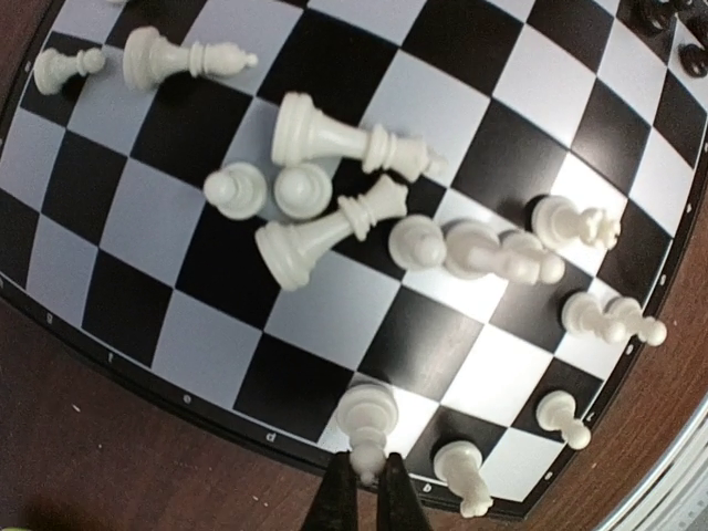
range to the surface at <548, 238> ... 10 cm
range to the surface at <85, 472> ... 14 cm
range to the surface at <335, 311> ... 11 cm
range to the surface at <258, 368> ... 11 cm
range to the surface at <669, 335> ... 14 cm
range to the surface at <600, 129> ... 10 cm
